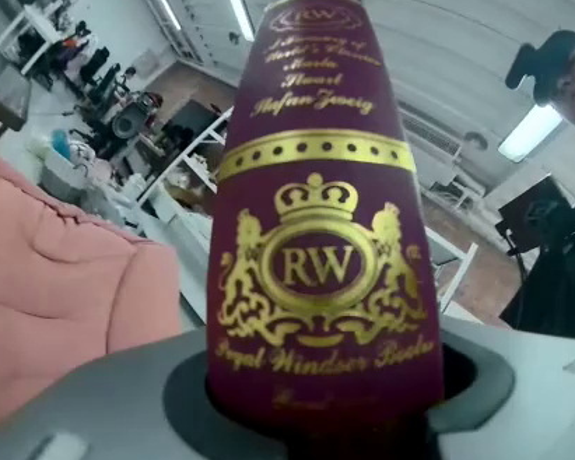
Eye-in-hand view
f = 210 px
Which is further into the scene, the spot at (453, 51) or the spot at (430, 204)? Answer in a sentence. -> Between the spot at (453, 51) and the spot at (430, 204), the greater distance from the camera belongs to the spot at (430, 204).
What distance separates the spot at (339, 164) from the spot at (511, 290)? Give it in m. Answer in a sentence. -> Measured point to point, the spot at (339, 164) and the spot at (511, 290) are 2.831 m apart.
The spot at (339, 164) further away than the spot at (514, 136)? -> Nope
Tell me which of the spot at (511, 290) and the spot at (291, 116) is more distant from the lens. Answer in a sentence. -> Comparing the spot at (511, 290) with the spot at (291, 116), the object at greater depth is the spot at (511, 290).
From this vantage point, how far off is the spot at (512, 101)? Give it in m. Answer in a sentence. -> The spot at (512, 101) has a depth from the camera of 0.811 m.
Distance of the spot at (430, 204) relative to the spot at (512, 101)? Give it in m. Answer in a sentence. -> The spot at (512, 101) and the spot at (430, 204) are 1.362 m apart.
